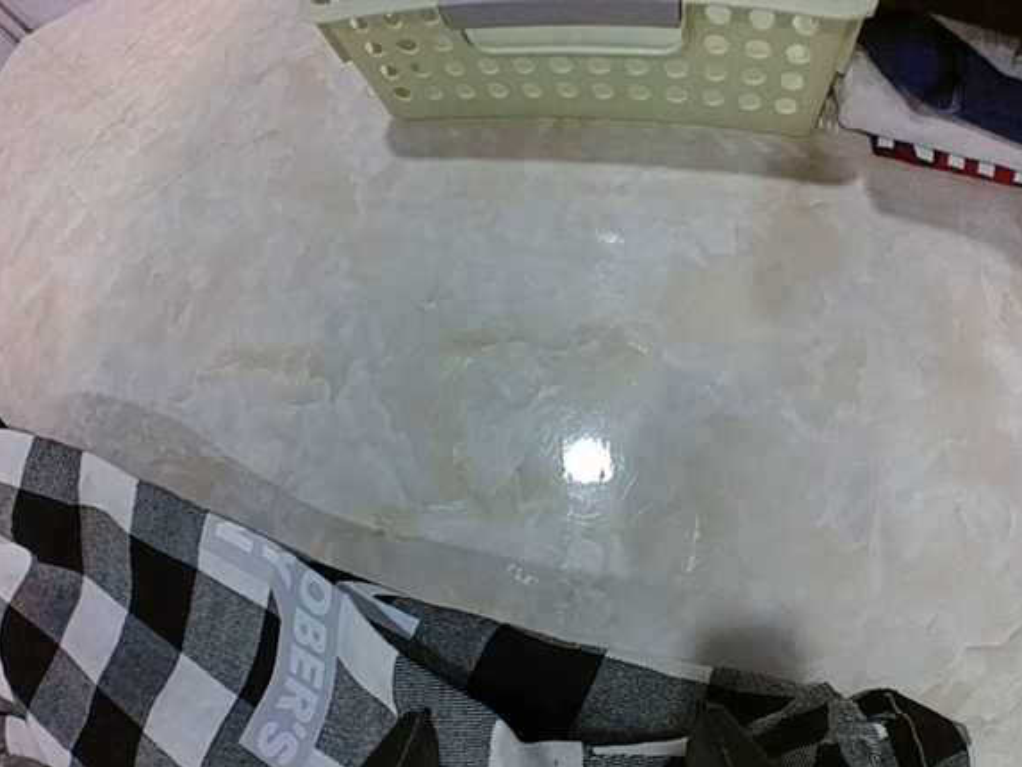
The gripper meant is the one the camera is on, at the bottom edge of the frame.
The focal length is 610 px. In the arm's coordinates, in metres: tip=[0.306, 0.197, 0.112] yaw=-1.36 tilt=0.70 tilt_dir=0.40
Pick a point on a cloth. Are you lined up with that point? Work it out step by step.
Cloth: pixel (189, 682)
Going straight down, the gripper lands at: (607, 667)
Error right in the picture ≈ -0.157 m
Error up in the picture ≈ -0.018 m
Picture right, in the arm's axes = (cos(yaw), sin(yaw)) = (cos(-1.36), sin(-1.36)) = (0.209, -0.978)
Picture up, in the arm's axes = (-sin(yaw), cos(yaw)) = (0.978, 0.209)
Move = error right · picture right + error up · picture up = -0.157 · (0.209, -0.978) + (-0.018) · (0.978, 0.209) = (-0.050, 0.150) m
Target = tip + move = (0.306, 0.197) + (-0.050, 0.150) = (0.256, 0.347) m
Distance to move = √((-0.050)² + 0.150²) = 0.158 m
Lined up (within 0.02 m)? 0.158 ≥ 0.02, so no
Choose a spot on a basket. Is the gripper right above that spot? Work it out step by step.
Basket: pixel (657, 61)
Going straight down, the gripper lands at: (607, 667)
Error right in the picture ≈ 0.032 m
Error up in the picture ≈ 0.205 m
Picture right, in the arm's axes = (cos(yaw), sin(yaw)) = (cos(-1.36), sin(-1.36)) = (0.209, -0.978)
Picture up, in the arm's axes = (-sin(yaw), cos(yaw)) = (0.978, 0.209)
Move = error right · picture right + error up · picture up = 0.032 · (0.209, -0.978) + 0.205 · (0.978, 0.209) = (0.207, 0.012) m
Target = tip + move = (0.306, 0.197) + (0.207, 0.012) = (0.513, 0.209) m
Distance to move = √(0.207² + 0.012²) = 0.207 m
Lined up (within 0.02 m)? 0.207 ≥ 0.02, so no
